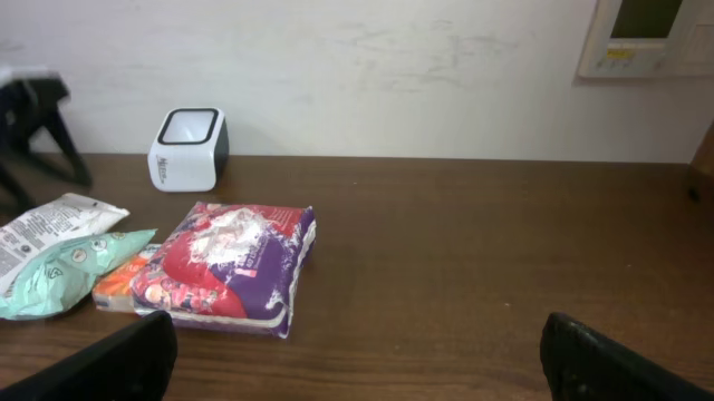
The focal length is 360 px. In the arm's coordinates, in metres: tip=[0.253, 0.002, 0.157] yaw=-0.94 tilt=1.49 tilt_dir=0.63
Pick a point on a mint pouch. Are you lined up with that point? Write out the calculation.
Mint pouch: pixel (56, 280)
Where the gripper would land if it went straight down: below the image
Error right in the image ≈ -0.240 m
Error up in the image ≈ 0.150 m
Image right, in the arm's axes = (cos(yaw), sin(yaw)) = (cos(-0.94), sin(-0.94)) = (0.590, -0.808)
Image up, in the arm's axes = (-sin(yaw), cos(yaw)) = (0.808, 0.590)
Move = error right × image right + error up × image up = -0.240 × (0.590, -0.808) + 0.150 × (0.808, 0.590) = (-0.020, 0.282) m
Goal = tip + move = (0.253, 0.002) + (-0.020, 0.282) = (0.233, 0.284) m
Length of the move = √((-0.020)² + 0.282²) = 0.283 m
Lined up (within 0.02 m)? 0.283 ≥ 0.02, so no
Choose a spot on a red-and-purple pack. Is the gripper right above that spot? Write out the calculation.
Red-and-purple pack: pixel (219, 274)
Where the gripper would land if it went straight down: below the image
Error right in the image ≈ -0.104 m
Error up in the image ≈ 0.145 m
Image right, in the arm's axes = (cos(yaw), sin(yaw)) = (cos(-0.94), sin(-0.94)) = (0.590, -0.808)
Image up, in the arm's axes = (-sin(yaw), cos(yaw)) = (0.808, 0.590)
Move = error right × image right + error up × image up = -0.104 × (0.590, -0.808) + 0.145 × (0.808, 0.590) = (0.056, 0.170) m
Goal = tip + move = (0.253, 0.002) + (0.056, 0.170) = (0.309, 0.172) m
Length of the move = √(0.056² + 0.170²) = 0.179 m
Lined up (within 0.02 m)? 0.179 ≥ 0.02, so no
